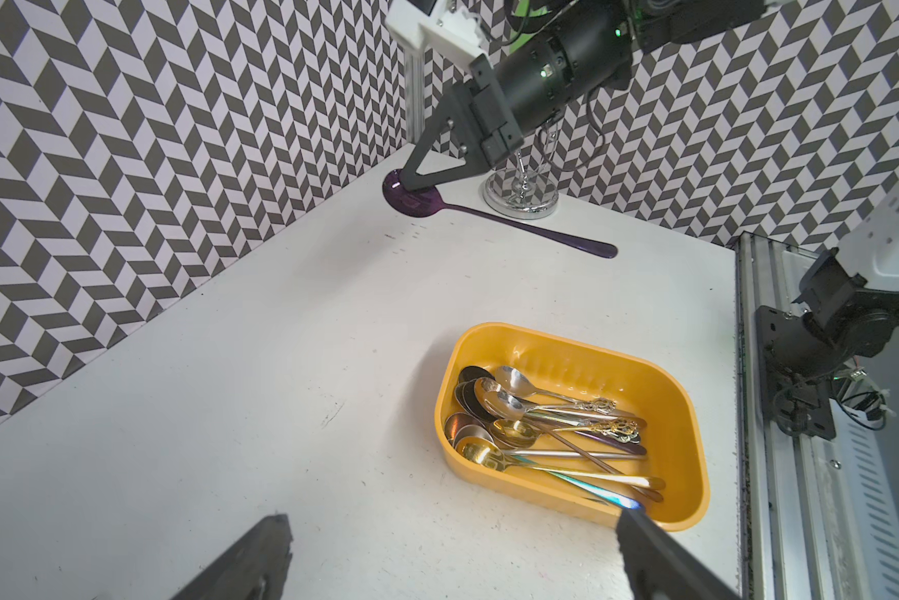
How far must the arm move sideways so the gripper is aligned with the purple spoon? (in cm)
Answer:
left 0.9 cm
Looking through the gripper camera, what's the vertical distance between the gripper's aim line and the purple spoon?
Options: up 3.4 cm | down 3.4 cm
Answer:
up 3.4 cm
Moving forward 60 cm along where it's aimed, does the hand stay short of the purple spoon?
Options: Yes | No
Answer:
No
